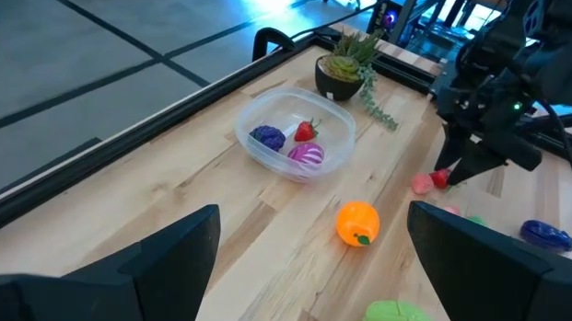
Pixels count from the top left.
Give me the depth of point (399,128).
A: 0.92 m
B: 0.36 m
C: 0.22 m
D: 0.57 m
D: 0.57 m
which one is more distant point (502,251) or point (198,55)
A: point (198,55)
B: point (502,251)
A: point (198,55)
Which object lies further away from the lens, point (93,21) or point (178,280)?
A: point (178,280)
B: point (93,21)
B: point (93,21)
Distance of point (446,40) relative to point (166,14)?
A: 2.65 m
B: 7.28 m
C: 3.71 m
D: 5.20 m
A: 2.65 m
